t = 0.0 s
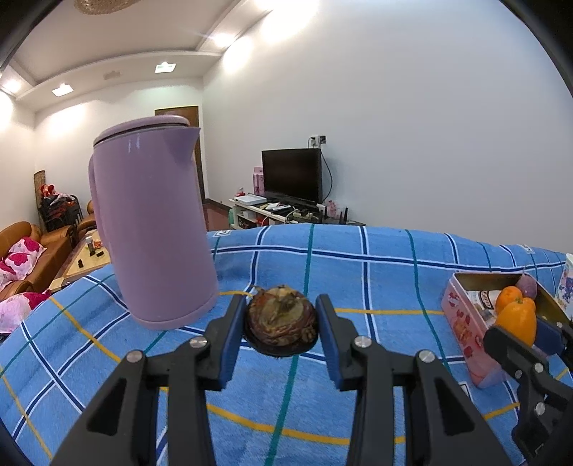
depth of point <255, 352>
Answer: Approximately 0.194 m.
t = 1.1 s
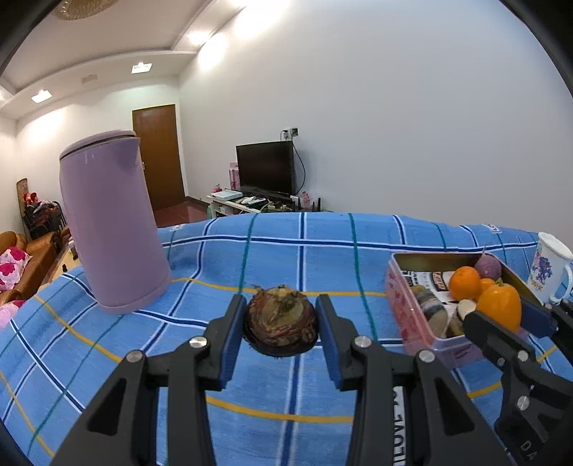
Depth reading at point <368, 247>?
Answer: Approximately 0.300 m.
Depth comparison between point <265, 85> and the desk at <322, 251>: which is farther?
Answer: Point <265, 85>.
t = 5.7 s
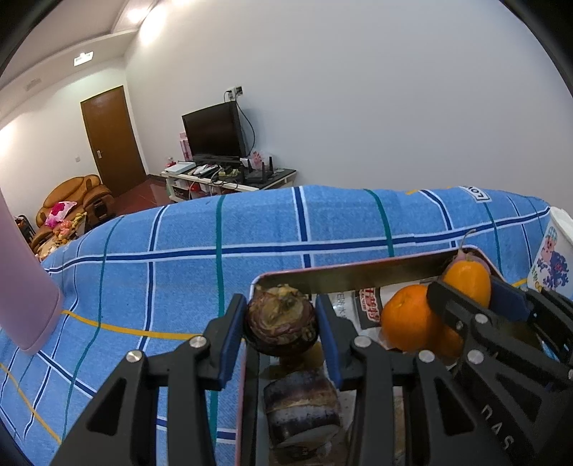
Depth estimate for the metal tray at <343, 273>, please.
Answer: Approximately 0.155 m.
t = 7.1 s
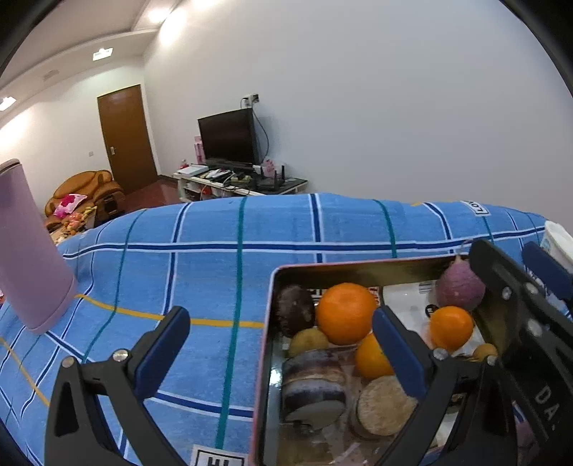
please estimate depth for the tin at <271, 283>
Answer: Approximately 0.158 m.
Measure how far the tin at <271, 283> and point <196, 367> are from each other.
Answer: Approximately 0.093 m.
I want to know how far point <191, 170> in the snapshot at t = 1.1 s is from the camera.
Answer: Approximately 3.606 m.
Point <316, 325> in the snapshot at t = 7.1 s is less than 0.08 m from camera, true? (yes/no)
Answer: No.
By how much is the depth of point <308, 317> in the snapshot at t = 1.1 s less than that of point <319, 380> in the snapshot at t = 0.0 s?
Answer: 0.056 m.
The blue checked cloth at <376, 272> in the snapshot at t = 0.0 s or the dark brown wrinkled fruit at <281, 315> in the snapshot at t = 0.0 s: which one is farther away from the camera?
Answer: The blue checked cloth.
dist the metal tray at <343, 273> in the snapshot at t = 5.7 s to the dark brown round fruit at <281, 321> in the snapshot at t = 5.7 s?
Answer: Approximately 0.073 m.
